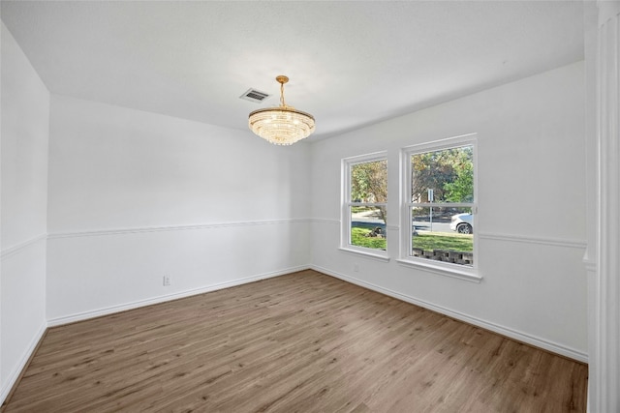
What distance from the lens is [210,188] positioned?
384cm

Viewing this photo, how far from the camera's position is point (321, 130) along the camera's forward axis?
411 centimetres

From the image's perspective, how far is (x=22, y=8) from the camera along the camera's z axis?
1.54 metres

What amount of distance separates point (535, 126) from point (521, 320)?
1.83m

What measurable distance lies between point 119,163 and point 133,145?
281 millimetres

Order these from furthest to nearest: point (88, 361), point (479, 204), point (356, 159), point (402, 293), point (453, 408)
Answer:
point (356, 159) > point (402, 293) > point (479, 204) > point (88, 361) > point (453, 408)

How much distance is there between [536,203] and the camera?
2.36 meters

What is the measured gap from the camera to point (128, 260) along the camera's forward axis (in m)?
3.18

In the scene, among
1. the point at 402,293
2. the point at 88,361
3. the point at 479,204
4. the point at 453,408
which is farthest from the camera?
the point at 402,293

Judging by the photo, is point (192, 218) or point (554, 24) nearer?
point (554, 24)

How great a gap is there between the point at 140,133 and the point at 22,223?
1599 mm

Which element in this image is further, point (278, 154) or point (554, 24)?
point (278, 154)

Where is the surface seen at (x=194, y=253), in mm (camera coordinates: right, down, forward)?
(-1670, 685, 3682)

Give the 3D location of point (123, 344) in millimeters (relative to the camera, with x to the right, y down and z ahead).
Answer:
(-1751, 1301, 2396)

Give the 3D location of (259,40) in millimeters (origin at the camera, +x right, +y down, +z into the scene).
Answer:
(-362, -1185, 1814)

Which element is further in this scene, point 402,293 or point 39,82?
point 402,293

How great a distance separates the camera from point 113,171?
3.07 meters

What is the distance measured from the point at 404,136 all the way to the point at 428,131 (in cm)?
33

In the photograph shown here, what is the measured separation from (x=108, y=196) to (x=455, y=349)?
4042 mm

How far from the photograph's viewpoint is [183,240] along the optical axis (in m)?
3.60

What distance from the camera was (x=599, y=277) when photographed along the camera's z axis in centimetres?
101

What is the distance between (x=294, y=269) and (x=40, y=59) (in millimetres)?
4086

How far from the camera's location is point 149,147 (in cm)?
331
